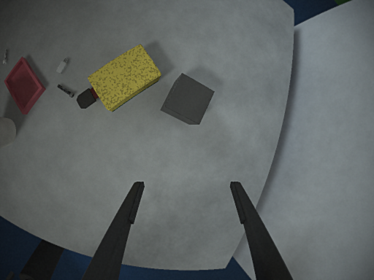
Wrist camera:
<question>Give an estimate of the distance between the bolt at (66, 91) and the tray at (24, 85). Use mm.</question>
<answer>105 millimeters</answer>
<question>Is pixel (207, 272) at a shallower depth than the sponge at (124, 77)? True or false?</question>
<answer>false</answer>
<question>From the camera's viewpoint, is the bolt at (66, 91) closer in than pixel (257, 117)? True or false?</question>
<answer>true</answer>
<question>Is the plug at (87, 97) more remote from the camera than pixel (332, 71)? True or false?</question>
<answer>false</answer>
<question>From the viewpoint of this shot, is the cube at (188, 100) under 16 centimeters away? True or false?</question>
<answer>false</answer>
